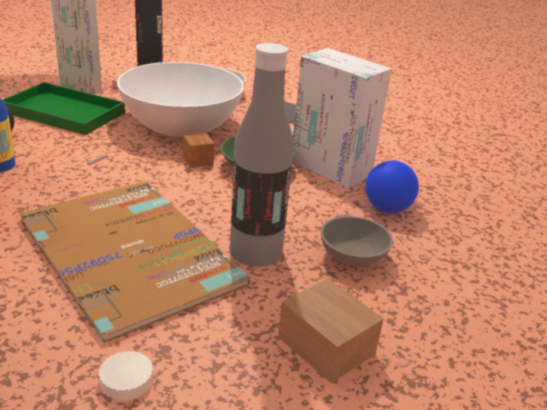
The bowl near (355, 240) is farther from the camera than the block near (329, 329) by 0.187 metres.
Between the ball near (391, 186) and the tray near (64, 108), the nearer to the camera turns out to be the ball.
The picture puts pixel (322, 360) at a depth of 0.525 metres.
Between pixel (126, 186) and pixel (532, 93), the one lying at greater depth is pixel (532, 93).
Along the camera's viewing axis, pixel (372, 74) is 0.754 metres out.
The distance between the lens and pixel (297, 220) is 0.745 metres.
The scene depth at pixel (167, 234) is 0.683 metres.
